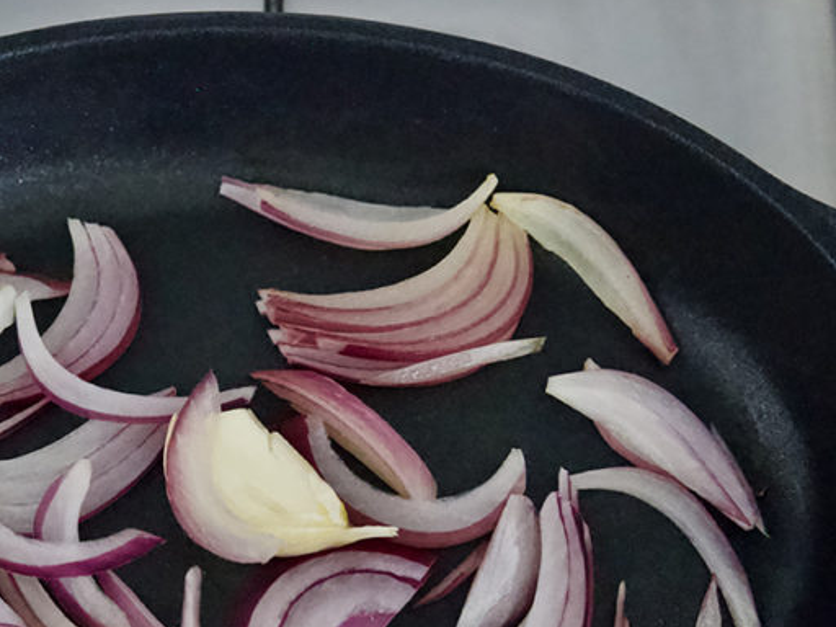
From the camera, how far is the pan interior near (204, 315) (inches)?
That's 19.6in.
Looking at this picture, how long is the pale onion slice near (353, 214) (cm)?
I'd guess 5.5cm.
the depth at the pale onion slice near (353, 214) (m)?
0.499m.
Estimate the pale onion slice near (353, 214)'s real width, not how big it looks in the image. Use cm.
Somewhere near 1.0cm.
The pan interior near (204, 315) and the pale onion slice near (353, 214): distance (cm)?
The distance is about 4.0cm.
